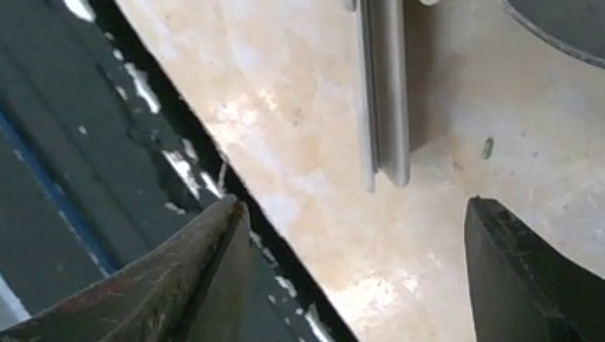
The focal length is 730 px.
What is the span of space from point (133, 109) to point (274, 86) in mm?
53

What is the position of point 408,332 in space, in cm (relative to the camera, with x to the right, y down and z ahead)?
(3.2, 4.8, 21.8)

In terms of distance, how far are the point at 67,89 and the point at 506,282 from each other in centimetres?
17.9

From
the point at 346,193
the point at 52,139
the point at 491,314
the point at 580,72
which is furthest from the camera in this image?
the point at 52,139

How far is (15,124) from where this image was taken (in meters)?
0.260

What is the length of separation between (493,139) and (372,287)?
0.063 meters

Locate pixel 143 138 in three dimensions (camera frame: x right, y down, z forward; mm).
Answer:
(-50, -11, 237)

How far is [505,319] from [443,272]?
94 mm

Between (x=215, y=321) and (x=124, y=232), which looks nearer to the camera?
(x=215, y=321)

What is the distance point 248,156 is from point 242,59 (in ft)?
0.099

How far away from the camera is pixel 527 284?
96 millimetres

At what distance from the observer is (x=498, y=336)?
4.54 inches

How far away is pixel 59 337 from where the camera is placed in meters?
0.083

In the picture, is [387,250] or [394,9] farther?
[387,250]

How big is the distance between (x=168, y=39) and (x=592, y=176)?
125 millimetres

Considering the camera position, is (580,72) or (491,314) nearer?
(491,314)

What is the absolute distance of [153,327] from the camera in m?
0.089

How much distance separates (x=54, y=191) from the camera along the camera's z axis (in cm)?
26.3

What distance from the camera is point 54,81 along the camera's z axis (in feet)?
0.800

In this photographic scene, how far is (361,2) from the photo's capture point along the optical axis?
157mm

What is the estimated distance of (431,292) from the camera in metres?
0.207

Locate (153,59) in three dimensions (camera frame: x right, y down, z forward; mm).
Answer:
(-45, -34, 224)

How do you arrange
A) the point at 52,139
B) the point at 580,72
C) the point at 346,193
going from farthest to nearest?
the point at 52,139 → the point at 346,193 → the point at 580,72
